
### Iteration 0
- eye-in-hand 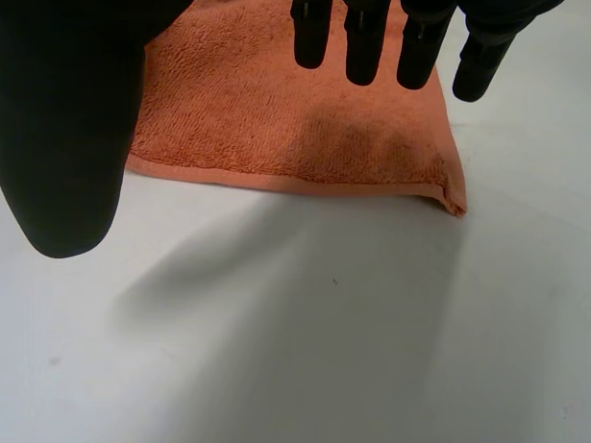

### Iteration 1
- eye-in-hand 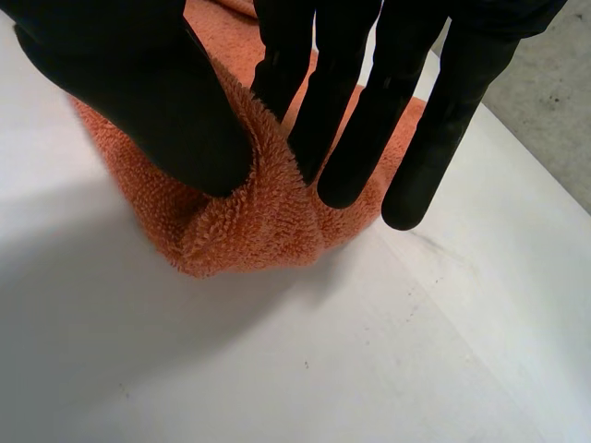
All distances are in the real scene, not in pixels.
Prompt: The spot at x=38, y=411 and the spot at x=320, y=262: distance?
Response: about 11.7 cm

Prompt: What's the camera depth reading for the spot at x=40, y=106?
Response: about 14.0 cm

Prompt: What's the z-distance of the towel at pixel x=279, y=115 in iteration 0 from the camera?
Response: about 21.0 cm

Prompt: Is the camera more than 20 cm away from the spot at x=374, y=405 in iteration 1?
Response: no

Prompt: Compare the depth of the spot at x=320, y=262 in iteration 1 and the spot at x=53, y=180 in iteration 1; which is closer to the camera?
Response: the spot at x=53, y=180 in iteration 1

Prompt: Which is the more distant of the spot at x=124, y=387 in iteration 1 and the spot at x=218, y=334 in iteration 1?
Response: the spot at x=218, y=334 in iteration 1

